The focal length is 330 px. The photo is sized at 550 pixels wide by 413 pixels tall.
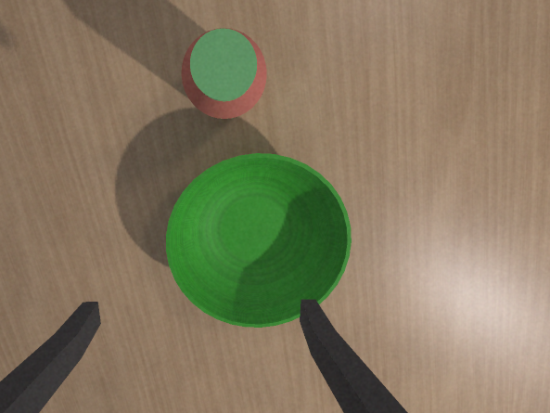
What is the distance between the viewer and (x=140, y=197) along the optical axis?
0.267m

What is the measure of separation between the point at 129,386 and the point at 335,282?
0.753 feet

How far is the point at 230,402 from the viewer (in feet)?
1.098

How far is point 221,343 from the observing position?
1.034ft

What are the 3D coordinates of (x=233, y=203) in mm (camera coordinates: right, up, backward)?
(-36, 3, -276)

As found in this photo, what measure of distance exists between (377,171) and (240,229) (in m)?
0.125

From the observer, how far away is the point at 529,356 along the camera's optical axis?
1.199 feet

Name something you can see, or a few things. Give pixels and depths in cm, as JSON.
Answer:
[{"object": "bottle", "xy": [223, 73], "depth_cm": 14.6}, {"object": "bowl", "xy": [258, 239], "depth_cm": 28.8}]

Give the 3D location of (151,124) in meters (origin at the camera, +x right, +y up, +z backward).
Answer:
(-0.099, 0.066, -0.254)

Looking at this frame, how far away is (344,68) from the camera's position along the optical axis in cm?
26.5

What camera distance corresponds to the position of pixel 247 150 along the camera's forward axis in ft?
0.887

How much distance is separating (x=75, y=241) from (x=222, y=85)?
0.692 ft

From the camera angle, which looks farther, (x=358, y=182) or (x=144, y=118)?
(x=358, y=182)

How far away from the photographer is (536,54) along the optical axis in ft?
0.931

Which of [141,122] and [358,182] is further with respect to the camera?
[358,182]

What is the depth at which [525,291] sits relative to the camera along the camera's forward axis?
13.53 inches

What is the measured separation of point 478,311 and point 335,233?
0.180 meters
